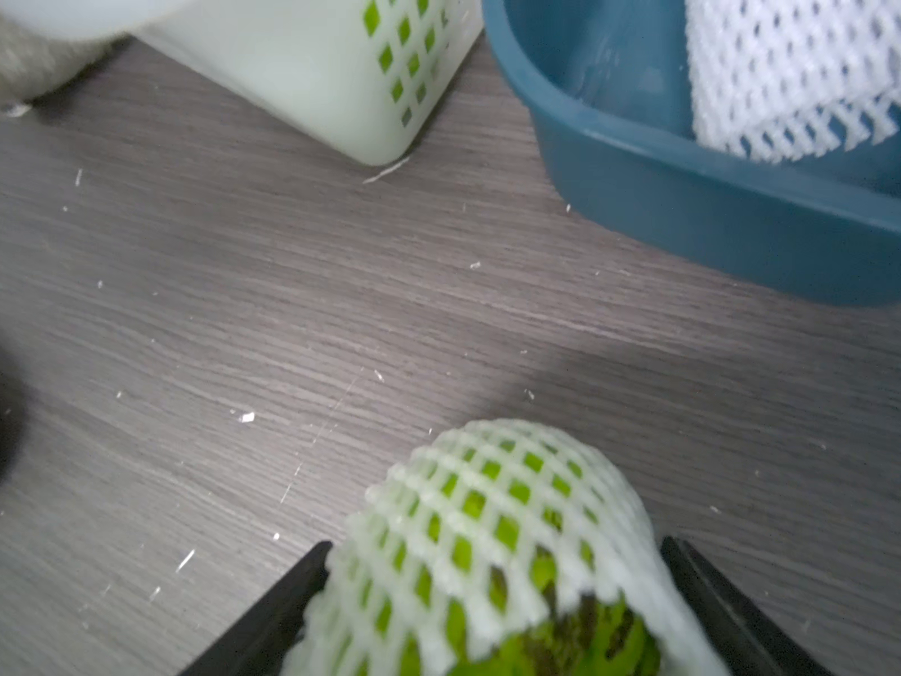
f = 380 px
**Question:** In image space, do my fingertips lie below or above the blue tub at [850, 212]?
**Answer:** below

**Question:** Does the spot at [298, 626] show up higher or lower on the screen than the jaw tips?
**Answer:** lower

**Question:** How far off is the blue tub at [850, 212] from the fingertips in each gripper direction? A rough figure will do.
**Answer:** right by 2 inches, then up by 3 inches, then forward by 0 inches

